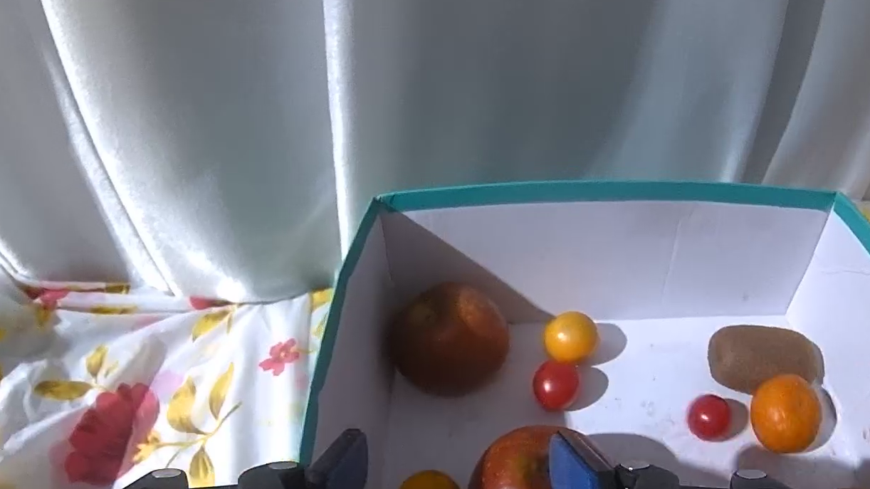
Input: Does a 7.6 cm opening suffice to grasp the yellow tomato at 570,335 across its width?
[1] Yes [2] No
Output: [1]
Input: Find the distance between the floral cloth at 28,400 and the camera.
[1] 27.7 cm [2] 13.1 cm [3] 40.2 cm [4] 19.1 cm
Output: [1]
